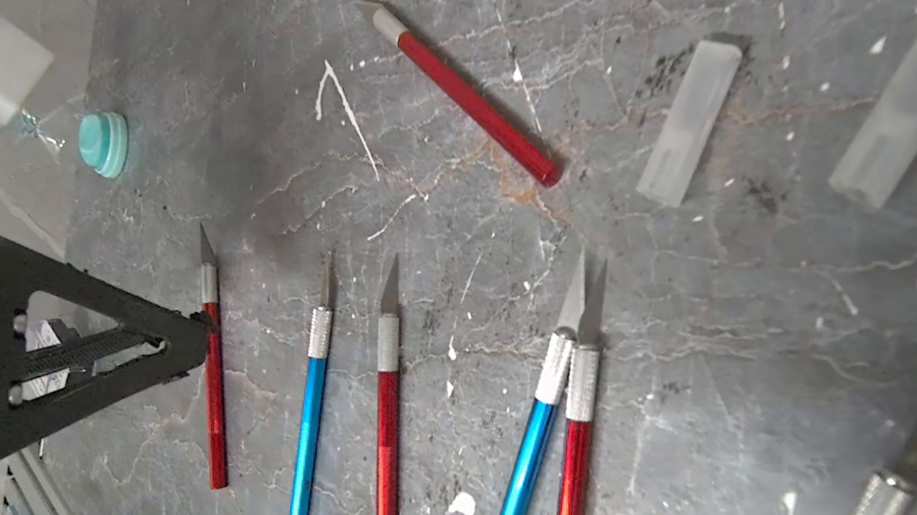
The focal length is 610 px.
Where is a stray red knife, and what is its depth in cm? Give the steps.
Pixel: (207, 252)
Opposite edges: (207, 239), (219, 488)
Apparent size = √((219 - 207)² + (488 - 239)²) = 249 px
True size ≈ 12.8 cm
Depth = focal length × true size / apparent size = 610 × 12.8 / 249 = 31.4 cm
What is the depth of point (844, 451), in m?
0.142
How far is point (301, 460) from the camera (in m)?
0.267
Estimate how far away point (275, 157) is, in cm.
30.5
